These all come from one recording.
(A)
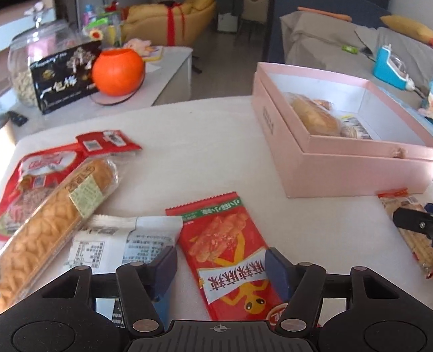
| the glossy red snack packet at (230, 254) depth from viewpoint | 16.7 cm |
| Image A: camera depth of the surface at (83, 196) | 17.2 cm |
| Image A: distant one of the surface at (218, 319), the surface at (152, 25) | The surface at (152, 25) |
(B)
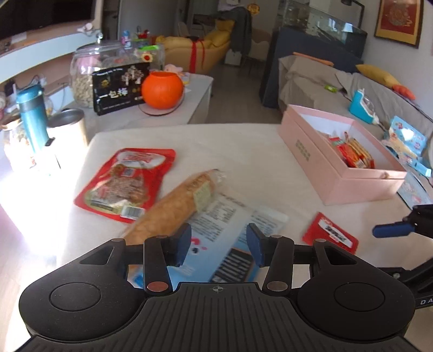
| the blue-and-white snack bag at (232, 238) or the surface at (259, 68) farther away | The surface at (259, 68) |
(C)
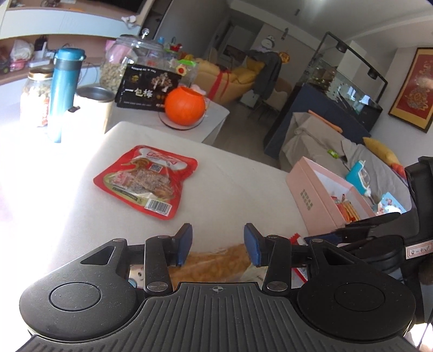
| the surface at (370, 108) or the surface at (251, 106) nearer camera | The surface at (370, 108) |
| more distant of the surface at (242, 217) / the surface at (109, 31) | The surface at (109, 31) |
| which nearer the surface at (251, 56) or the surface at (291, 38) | The surface at (251, 56) |
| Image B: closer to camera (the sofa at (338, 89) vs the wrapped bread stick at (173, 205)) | The wrapped bread stick |
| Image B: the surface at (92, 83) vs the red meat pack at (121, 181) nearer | The red meat pack at (121, 181) |
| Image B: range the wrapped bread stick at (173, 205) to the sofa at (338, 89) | 192.4 cm |
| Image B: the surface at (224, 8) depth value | 153.5 cm |
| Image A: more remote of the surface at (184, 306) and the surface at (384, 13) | The surface at (384, 13) |
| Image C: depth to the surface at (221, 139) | 195.4 cm |
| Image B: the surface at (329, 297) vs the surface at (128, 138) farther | The surface at (128, 138) |
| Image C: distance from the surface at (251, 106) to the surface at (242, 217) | 410.9 cm |
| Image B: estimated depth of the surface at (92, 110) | 64.5 cm |
